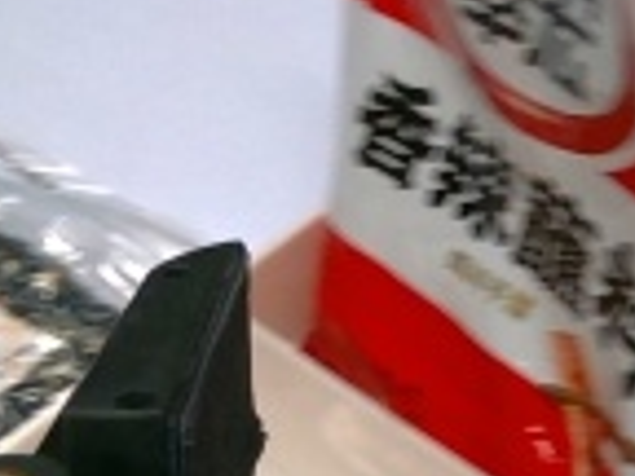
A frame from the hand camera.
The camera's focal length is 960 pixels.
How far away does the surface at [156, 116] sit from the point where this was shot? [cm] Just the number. 41.2
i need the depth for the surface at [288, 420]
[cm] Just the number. 25.6
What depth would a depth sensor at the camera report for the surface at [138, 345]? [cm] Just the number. 8.2
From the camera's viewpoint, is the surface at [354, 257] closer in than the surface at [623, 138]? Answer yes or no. no
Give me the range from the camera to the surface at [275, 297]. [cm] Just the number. 28.2
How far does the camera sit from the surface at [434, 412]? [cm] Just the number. 24.5
